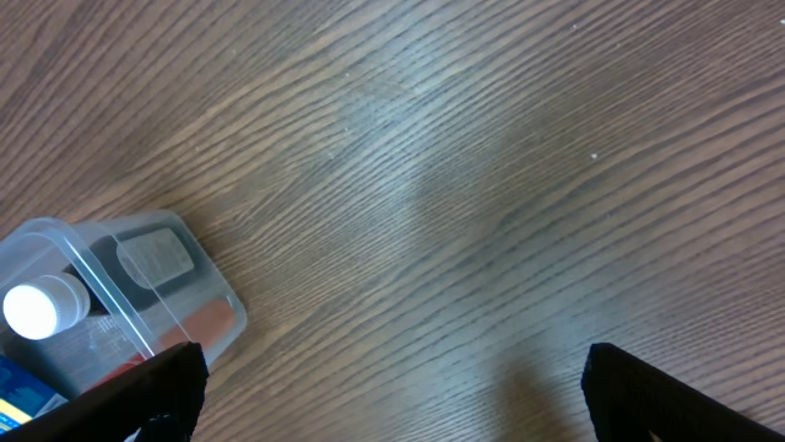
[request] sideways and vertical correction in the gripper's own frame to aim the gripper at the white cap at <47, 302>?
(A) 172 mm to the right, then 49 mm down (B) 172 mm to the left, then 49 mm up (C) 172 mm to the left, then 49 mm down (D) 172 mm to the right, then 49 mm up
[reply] C
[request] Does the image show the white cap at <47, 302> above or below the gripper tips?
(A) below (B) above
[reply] B
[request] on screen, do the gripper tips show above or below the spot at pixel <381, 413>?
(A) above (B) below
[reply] A
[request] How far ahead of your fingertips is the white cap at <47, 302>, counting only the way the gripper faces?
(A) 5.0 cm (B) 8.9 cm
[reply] B
